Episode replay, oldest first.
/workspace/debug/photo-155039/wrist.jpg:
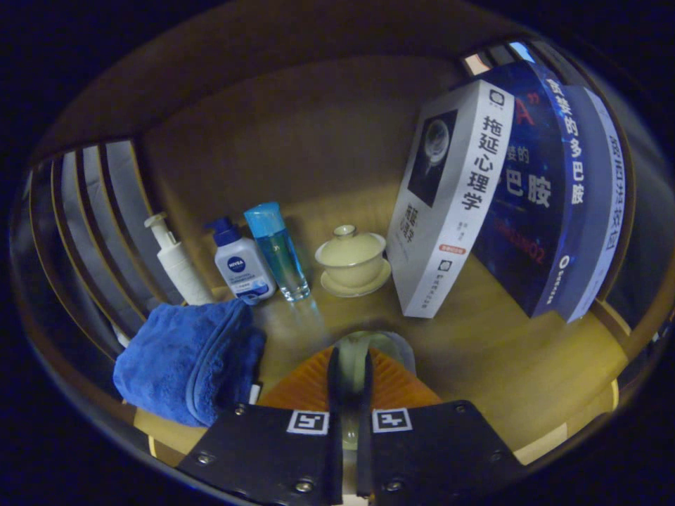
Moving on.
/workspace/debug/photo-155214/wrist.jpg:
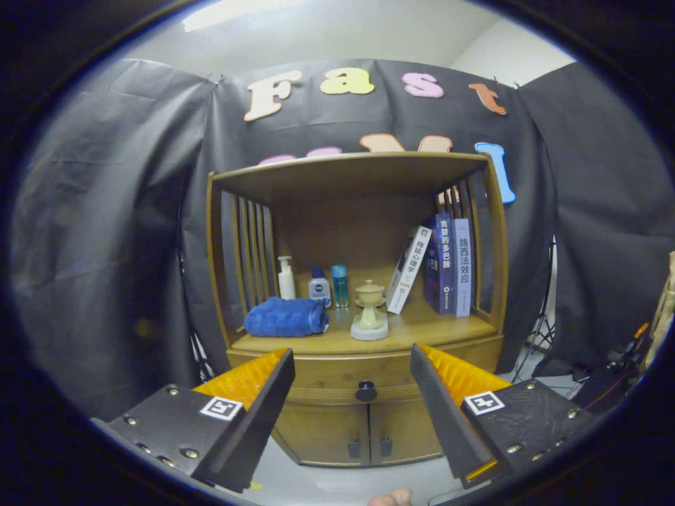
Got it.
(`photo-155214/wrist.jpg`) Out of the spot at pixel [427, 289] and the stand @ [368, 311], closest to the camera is the stand @ [368, 311].
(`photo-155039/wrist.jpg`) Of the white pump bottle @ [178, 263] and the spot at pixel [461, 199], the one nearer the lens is the spot at pixel [461, 199].
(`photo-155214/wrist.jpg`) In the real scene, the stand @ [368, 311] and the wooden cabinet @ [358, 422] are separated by 297 mm, point to point.
